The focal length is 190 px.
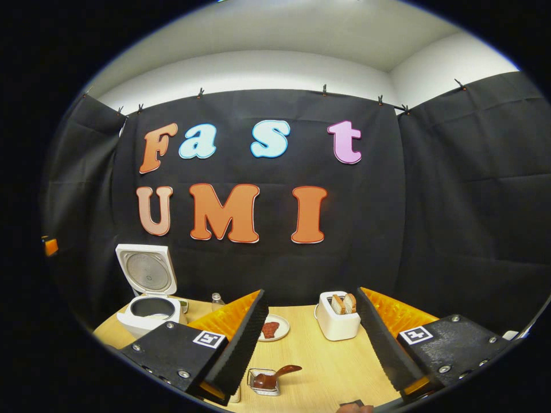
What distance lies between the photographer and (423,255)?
677 mm

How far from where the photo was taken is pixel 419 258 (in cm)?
69.8

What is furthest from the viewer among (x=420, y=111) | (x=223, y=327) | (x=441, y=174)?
(x=420, y=111)

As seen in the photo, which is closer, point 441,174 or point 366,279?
point 441,174

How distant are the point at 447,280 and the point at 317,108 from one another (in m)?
1.227

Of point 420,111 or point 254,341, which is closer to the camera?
point 254,341

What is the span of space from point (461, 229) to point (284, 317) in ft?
3.051

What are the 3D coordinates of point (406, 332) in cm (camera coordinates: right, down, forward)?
(5.8, 7.0, 5.0)

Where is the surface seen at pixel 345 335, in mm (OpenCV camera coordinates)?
(220, 525, 464)

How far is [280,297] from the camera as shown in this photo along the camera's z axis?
0.874 m

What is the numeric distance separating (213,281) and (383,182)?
1.113 m

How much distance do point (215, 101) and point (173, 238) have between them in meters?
0.903

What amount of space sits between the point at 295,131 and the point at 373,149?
1.465 ft

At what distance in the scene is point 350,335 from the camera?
0.464m

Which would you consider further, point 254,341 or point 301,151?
point 301,151

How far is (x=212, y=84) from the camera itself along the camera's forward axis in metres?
0.895

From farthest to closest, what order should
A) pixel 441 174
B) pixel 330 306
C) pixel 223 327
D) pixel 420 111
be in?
pixel 420 111
pixel 441 174
pixel 330 306
pixel 223 327

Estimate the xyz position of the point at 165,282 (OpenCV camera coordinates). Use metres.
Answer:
(-0.447, 0.322, 0.564)

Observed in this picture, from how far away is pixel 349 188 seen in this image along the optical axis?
2.854 ft

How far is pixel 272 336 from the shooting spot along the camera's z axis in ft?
1.762

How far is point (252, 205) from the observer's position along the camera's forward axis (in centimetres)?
87.5

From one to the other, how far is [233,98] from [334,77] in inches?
29.94

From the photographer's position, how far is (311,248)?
875mm
